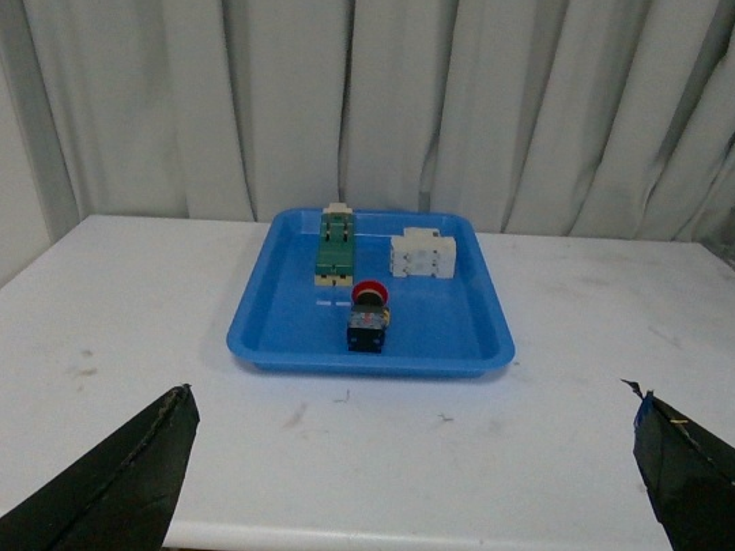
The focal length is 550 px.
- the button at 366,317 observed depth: 51.2 centimetres
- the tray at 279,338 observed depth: 53.4 centimetres
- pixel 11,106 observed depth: 60.0 centimetres
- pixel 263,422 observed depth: 43.9 centimetres
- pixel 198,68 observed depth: 62.4 centimetres
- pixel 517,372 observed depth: 50.5 centimetres
